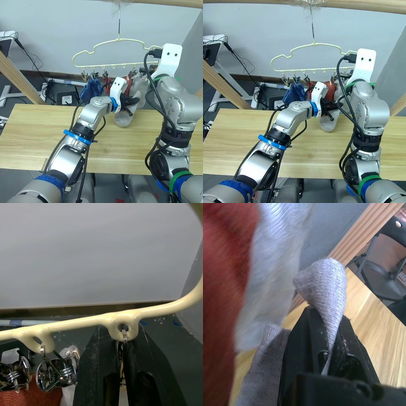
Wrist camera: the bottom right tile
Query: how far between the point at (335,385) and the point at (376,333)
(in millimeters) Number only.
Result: 333
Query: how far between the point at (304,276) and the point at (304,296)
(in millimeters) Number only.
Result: 10
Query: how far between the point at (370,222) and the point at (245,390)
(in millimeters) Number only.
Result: 316
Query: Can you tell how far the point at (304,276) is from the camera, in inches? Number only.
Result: 3.4
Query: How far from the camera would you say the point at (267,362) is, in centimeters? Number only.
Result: 8.3
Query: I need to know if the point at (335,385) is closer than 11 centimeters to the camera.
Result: yes
